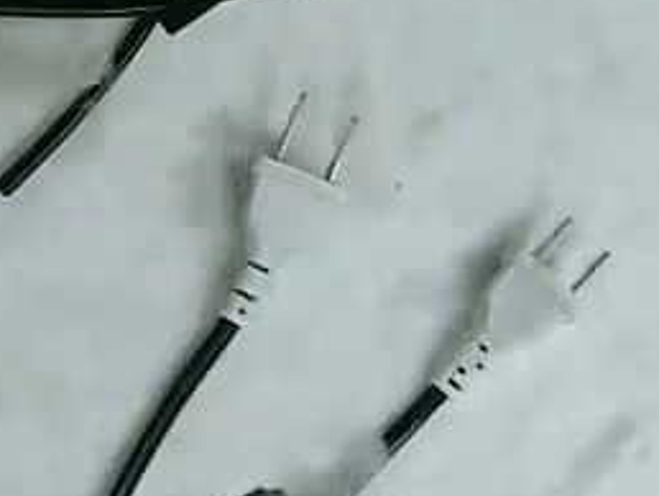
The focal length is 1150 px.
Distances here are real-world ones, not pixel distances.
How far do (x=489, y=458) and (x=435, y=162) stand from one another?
0.072 metres

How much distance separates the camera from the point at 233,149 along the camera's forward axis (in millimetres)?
263

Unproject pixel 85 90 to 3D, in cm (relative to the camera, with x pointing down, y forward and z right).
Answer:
(-3.3, 25.4, -5.2)

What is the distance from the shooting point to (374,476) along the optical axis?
0.866ft

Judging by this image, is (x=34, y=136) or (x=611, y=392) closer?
(x=34, y=136)

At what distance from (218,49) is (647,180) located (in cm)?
11.3

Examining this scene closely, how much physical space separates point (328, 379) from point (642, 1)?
12.8 cm

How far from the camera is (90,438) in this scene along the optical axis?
246 mm

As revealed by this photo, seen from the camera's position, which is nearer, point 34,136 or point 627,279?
point 34,136

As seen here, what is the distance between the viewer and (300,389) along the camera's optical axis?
0.261 m

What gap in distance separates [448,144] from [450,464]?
0.077 m

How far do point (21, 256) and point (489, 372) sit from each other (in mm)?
111

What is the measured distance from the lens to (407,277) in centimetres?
27.2

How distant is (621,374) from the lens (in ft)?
0.939

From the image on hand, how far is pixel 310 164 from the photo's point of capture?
26.8cm

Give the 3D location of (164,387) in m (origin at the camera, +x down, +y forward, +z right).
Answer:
(0.031, 0.252, -0.036)

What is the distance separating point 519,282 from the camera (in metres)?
0.275

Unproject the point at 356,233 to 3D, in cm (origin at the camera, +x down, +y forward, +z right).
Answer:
(-0.3, 26.9, 0.6)

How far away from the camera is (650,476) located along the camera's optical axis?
28.6 centimetres

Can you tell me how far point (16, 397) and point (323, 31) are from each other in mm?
107
